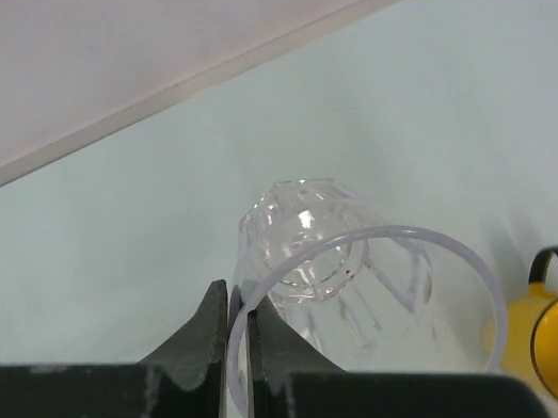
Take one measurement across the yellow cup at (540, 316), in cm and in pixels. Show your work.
Real span ≈ 11.0 cm
Edges: (540, 252), (540, 391)
Span in pixels = 391 - 252 = 139 px
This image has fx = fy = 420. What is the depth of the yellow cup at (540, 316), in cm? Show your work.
Distance = focal length * real span / span in pixels = 420 * 11.0 / 139 = 33.2 cm
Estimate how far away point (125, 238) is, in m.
0.459
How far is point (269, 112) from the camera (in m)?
0.447
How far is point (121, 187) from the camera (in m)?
0.470
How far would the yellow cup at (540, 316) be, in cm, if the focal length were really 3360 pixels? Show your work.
Distance = focal length * real span / span in pixels = 3360 * 11.0 / 139 = 265.9 cm
